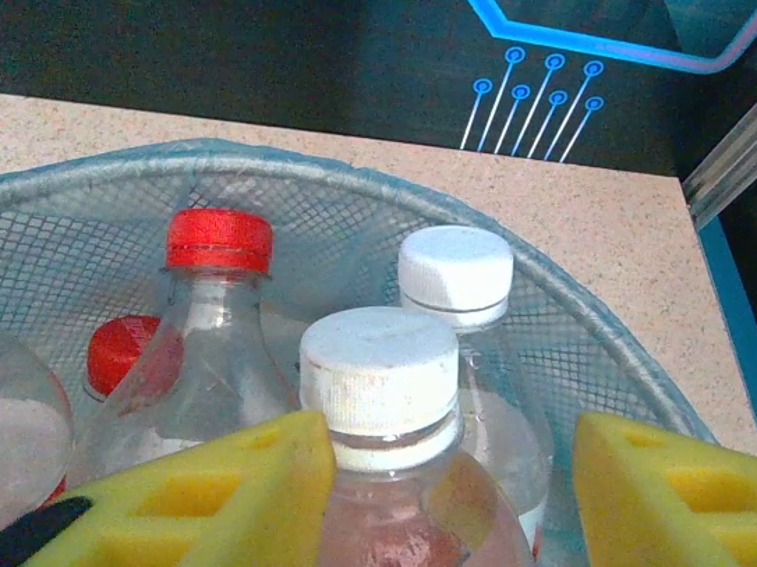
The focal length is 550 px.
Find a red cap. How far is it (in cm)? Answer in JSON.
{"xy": [207, 238], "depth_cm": 15.3}
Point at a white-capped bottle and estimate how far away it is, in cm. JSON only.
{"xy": [455, 268], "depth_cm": 14.1}
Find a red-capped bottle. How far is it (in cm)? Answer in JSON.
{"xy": [207, 379], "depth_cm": 14.8}
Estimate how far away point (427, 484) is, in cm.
10.2
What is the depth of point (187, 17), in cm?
43.4
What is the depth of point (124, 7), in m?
0.424
